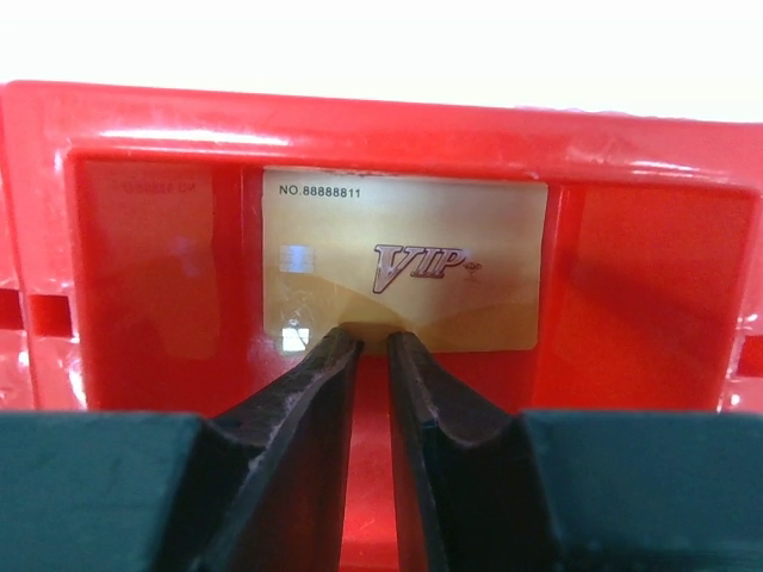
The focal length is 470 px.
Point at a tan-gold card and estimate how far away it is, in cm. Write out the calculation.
Pixel: (374, 255)
Edge pixels: (264, 260), (539, 260)
Size in pixels = 539 - 264 = 275 px
True size ~ 8.4 cm
Distance from the camera = focal length * true size / size in pixels = 470 * 8.4 / 275 = 14.4 cm
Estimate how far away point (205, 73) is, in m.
0.139
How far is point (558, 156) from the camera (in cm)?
7.4
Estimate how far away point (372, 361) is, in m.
0.150
